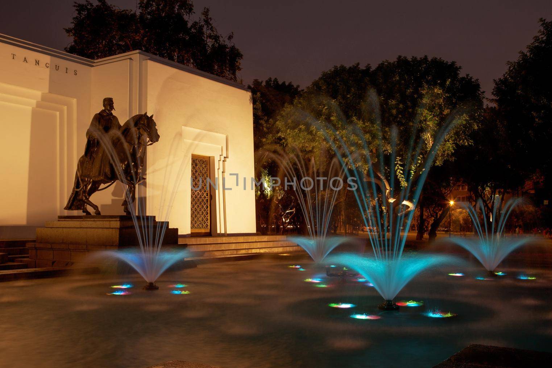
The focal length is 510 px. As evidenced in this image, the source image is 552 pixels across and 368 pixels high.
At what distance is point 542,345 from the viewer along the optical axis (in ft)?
14.8

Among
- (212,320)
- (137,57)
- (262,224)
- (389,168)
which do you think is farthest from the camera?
(262,224)

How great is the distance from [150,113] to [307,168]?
468 inches

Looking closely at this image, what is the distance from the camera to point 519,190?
110 ft

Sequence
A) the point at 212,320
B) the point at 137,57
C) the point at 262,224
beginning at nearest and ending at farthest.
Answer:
the point at 212,320 < the point at 137,57 < the point at 262,224

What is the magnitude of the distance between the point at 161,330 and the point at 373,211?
2711cm

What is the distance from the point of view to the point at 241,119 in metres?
20.6

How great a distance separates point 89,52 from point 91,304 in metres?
23.5

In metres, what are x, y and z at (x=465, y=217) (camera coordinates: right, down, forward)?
(23.88, 4.22, 63.87)

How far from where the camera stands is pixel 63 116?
661 inches

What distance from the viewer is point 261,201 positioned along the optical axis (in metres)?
29.2

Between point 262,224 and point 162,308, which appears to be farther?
point 262,224

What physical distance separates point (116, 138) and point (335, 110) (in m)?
10.0

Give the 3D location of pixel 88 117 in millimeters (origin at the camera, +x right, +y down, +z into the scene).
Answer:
(-6481, -2292, 17463)

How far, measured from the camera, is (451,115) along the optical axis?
18.2 m

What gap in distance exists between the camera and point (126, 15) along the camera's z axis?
27.0m

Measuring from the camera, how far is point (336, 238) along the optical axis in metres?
26.2

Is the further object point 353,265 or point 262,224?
point 262,224

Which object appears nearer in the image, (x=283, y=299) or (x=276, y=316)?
(x=276, y=316)

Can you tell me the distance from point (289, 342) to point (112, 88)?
14451mm

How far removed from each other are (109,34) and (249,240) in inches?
628

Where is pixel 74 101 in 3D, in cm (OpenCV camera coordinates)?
(-682, -278, 1705)

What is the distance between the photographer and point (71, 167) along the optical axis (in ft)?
55.1
